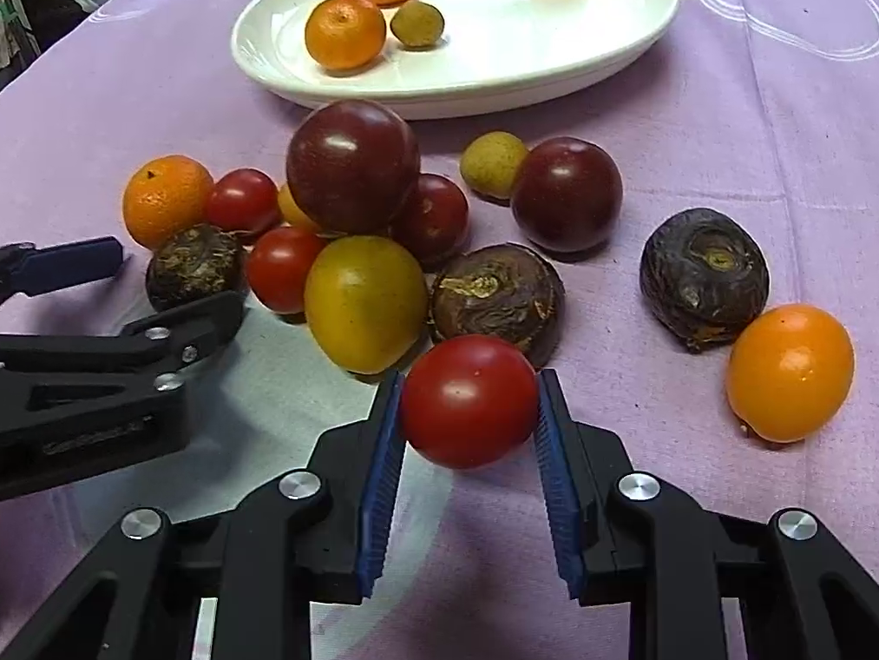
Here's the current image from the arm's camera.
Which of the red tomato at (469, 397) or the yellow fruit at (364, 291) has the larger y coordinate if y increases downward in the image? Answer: the red tomato
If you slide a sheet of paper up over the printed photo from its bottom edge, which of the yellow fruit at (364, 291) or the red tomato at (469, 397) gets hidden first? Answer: the red tomato
